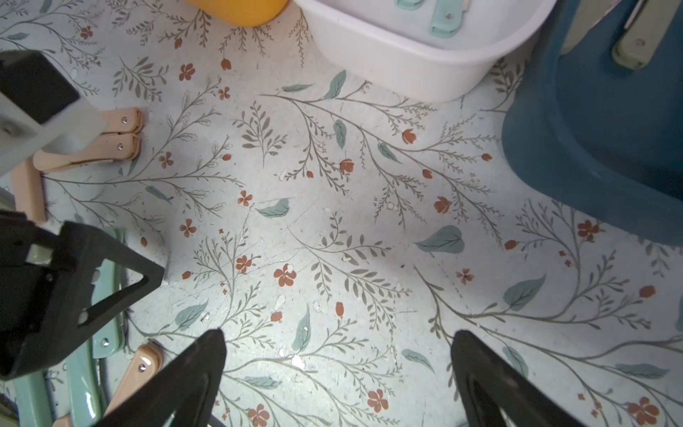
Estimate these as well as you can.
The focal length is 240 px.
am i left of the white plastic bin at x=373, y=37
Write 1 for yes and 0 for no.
1
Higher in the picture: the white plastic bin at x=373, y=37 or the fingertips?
the white plastic bin at x=373, y=37
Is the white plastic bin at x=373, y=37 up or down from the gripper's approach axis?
up
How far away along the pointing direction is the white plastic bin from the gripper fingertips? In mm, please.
95
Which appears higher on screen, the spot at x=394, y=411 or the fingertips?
the fingertips
